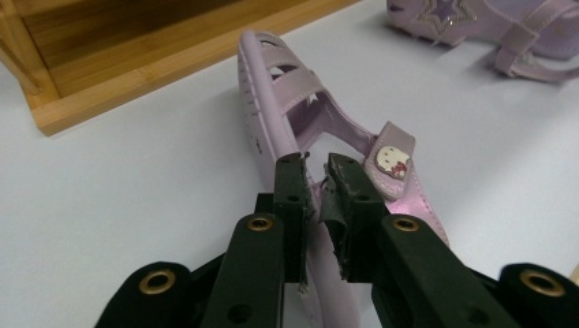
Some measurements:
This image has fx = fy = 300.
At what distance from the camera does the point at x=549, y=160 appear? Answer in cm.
Close to 20.7 cm.
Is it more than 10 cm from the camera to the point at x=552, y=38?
yes
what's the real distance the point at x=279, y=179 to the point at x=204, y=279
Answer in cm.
Straight line: 3.7 cm.
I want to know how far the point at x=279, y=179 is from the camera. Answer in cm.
Depth: 9.1 cm.
